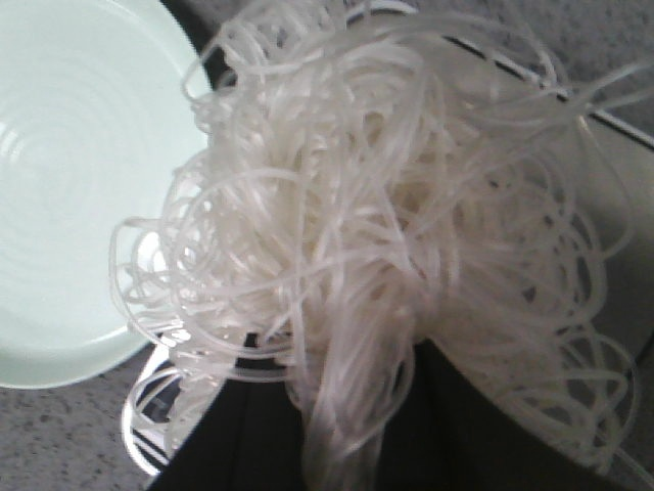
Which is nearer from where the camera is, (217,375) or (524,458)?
(524,458)

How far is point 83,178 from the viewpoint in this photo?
0.740 feet

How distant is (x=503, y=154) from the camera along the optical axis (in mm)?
155

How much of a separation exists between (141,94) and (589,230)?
7.47 inches

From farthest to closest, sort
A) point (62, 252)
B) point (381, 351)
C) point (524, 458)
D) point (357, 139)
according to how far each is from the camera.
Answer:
point (62, 252), point (357, 139), point (381, 351), point (524, 458)

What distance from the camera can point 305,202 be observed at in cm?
12.2

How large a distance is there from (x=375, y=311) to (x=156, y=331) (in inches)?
4.88

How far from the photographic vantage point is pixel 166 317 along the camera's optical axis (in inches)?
7.84

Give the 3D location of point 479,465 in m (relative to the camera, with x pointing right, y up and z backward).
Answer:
(0.021, -0.031, -0.069)

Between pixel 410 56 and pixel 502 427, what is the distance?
0.309 feet

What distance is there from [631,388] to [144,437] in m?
0.19

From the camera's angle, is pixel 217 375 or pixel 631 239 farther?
pixel 631 239

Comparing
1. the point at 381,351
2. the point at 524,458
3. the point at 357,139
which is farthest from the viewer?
the point at 357,139

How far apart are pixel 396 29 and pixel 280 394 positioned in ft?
0.49

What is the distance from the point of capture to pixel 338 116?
127mm

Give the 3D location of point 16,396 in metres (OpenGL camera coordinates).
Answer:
(-0.143, -0.076, -0.236)

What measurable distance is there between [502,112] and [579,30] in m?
0.05

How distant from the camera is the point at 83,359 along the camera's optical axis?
216 millimetres

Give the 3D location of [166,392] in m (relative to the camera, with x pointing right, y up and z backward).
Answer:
(-0.063, -0.063, -0.201)

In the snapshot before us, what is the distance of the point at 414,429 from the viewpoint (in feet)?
0.29

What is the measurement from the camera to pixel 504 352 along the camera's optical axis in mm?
121

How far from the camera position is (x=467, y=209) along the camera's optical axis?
0.423ft

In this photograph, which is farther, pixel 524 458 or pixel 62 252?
pixel 62 252
